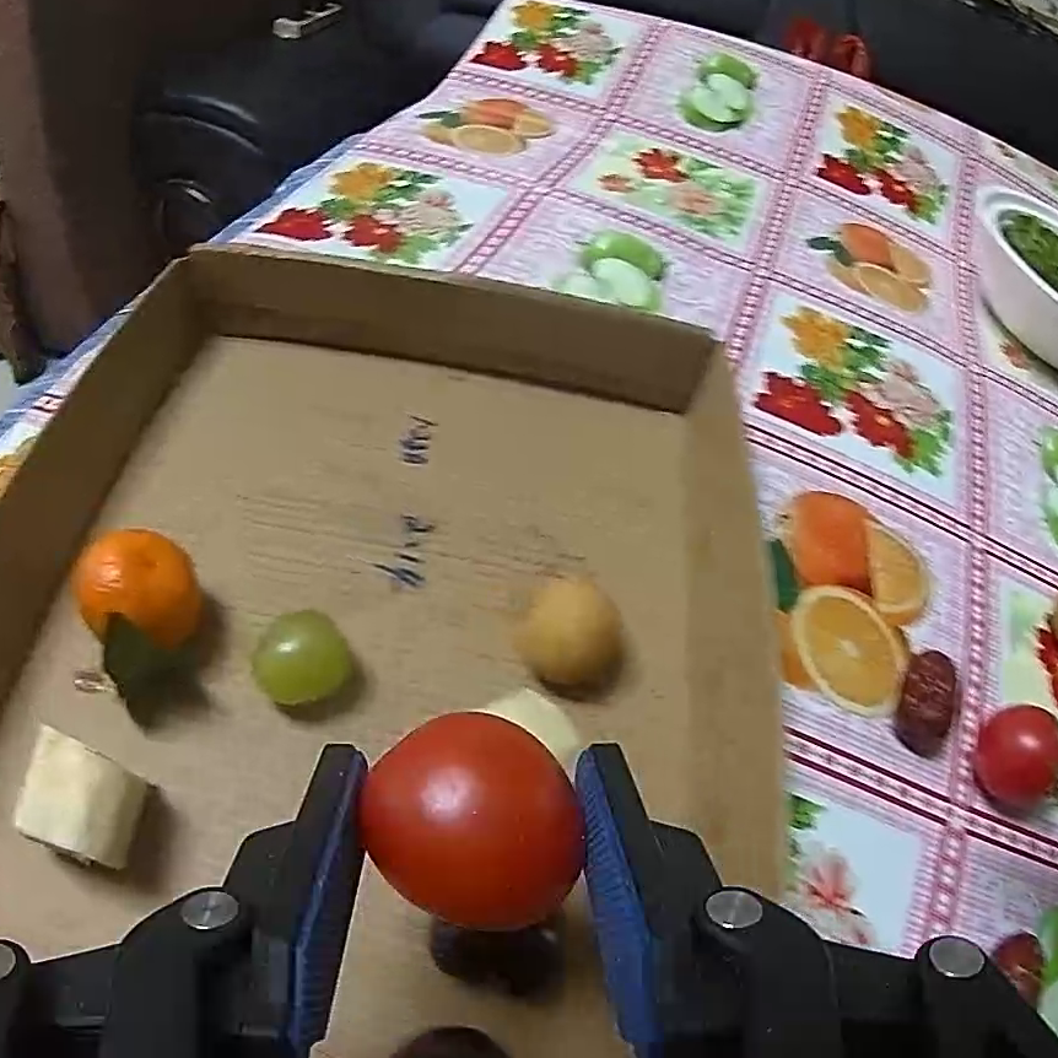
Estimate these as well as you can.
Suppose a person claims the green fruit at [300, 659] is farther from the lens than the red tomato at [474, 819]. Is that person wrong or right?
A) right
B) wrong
A) right
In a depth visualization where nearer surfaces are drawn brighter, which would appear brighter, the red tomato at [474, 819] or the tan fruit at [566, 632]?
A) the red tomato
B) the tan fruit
A) the red tomato
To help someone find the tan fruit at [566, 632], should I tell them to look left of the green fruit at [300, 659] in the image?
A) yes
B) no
B) no
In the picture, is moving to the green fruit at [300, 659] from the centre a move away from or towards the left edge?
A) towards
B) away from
A) towards
